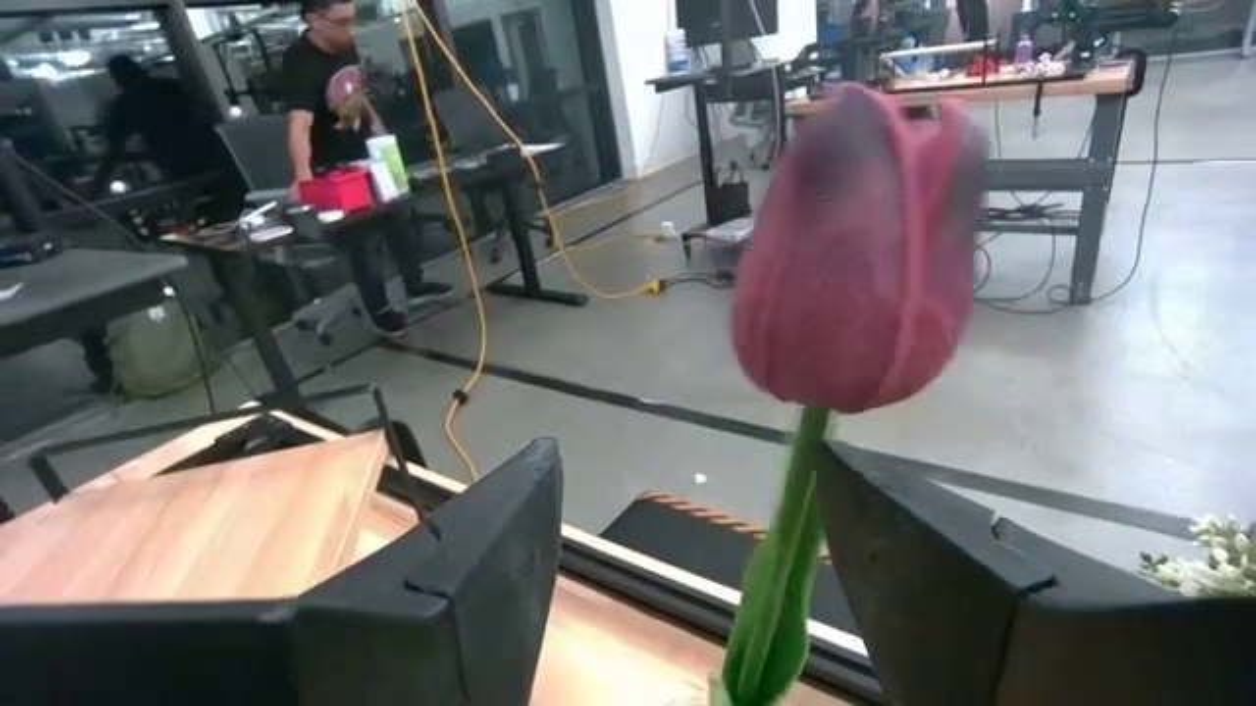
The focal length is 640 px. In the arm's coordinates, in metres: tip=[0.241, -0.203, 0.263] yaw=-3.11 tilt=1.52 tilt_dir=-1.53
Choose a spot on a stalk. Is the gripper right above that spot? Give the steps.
Stalk: pixel (776, 569)
Going straight down, the gripper lands at: (731, 632)
Gap right in the picture: about 0.010 m
Gap up in the picture: about -0.002 m
Picture right, in the arm's axes = (cos(yaw), sin(yaw)) = (cos(-3.11), sin(-3.11)) = (-1.000, -0.032)
Picture up, in the arm's axes = (-sin(yaw), cos(yaw)) = (0.032, -1.000)
Move = gap right * picture right + gap up * picture up = 0.010 * (-1.000, -0.032) + (-0.002) * (0.032, -1.000) = (-0.010, 0.002) m
New position = tip + move = (0.241, -0.203) + (-0.010, 0.002) = (0.231, -0.201) m
Length of the move = sqrt((-0.010)^2 + 0.002^2) = 0.010 m
Lined up (within 0.02 m)? 0.010 < 0.02, so yes
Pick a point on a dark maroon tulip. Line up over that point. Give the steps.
Dark maroon tulip: pixel (854, 246)
Going straight down, the gripper lands at: (731, 632)
Gap right in the picture: about 0.029 m
Gap up in the picture: about 0.006 m
Picture right, in the arm's axes = (cos(yaw), sin(yaw)) = (cos(-3.11), sin(-3.11)) = (-1.000, -0.032)
Picture up, in the arm's axes = (-sin(yaw), cos(yaw)) = (0.032, -1.000)
Move = gap right * picture right + gap up * picture up = 0.029 * (-1.000, -0.032) + 0.006 * (0.032, -1.000) = (-0.029, -0.007) m
New position = tip + move = (0.241, -0.203) + (-0.029, -0.007) = (0.212, -0.210) m
Length of the move = sqrt((-0.029)^2 + (-0.007)^2) = 0.030 m
Lined up to begin with (within 0.02 m)? 0.030 >= 0.02, so no
